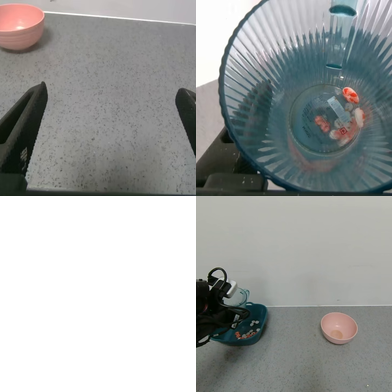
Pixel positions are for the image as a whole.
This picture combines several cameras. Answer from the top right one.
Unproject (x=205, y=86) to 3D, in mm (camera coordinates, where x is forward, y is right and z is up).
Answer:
(543, -263, 33)

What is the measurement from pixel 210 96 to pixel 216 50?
14.7cm

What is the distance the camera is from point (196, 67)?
1.587ft

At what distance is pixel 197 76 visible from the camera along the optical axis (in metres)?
0.518

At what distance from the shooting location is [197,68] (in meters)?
0.488

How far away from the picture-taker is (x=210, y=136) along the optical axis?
459mm

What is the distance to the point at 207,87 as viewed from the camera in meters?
0.537

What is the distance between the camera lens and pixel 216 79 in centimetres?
53.1

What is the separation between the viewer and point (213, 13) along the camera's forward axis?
0.345m

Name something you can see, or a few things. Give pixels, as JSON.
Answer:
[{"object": "cup", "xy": [272, 81]}]

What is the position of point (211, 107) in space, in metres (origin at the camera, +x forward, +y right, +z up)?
(0.497, -0.224, -0.025)

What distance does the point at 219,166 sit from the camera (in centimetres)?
7.0
